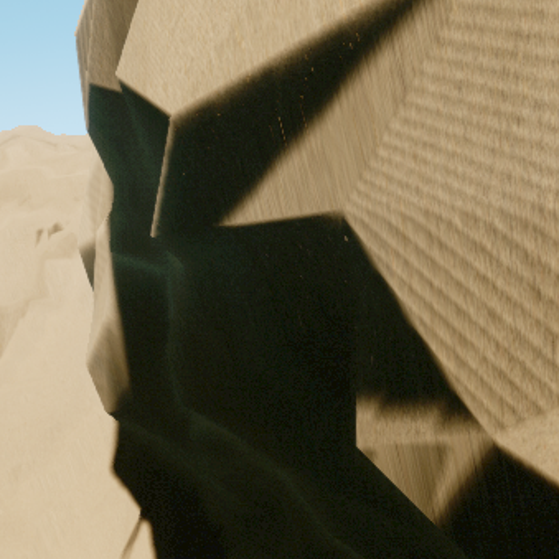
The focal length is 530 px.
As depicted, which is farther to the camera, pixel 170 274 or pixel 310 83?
pixel 170 274

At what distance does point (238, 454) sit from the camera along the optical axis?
17.0 ft

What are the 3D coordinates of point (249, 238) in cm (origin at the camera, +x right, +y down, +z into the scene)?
(-11, -16, 220)

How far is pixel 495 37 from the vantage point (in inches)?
47.5

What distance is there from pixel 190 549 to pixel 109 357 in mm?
5604

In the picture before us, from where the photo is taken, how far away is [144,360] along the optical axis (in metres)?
5.99

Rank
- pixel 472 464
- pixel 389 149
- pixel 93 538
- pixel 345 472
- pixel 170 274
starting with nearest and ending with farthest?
1. pixel 472 464
2. pixel 389 149
3. pixel 345 472
4. pixel 170 274
5. pixel 93 538

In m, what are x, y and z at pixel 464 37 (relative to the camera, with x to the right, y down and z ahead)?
(0.44, -0.56, 1.28)

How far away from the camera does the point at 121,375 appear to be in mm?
6506

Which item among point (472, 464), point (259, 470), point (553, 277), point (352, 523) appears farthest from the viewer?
point (259, 470)

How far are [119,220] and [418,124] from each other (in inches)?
127

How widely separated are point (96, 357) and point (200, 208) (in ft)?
16.2

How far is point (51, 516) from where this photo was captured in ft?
27.5

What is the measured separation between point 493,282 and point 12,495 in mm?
9332

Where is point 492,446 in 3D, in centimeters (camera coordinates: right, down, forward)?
(55, 43, 129)

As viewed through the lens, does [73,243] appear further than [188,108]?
Yes

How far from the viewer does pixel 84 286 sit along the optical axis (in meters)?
10.6

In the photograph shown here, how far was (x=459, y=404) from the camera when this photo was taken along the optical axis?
4.58 feet

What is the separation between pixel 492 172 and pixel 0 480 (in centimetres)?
935

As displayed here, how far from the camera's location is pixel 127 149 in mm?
3389

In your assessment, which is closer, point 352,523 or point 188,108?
point 188,108

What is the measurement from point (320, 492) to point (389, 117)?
7.46 feet

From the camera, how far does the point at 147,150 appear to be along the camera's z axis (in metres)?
2.75
